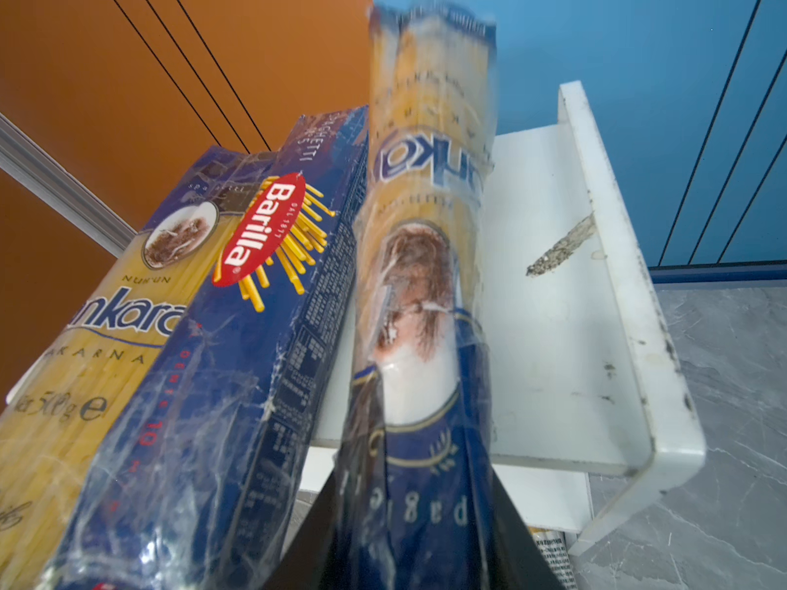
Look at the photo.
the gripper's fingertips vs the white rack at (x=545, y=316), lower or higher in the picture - lower
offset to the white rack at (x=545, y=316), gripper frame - 2.1 inches right, 0.6 inches up, 2.3 inches forward
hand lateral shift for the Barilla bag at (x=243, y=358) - 2.5 inches left
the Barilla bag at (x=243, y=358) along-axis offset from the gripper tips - 1.2 inches
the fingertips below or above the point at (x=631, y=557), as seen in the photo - above
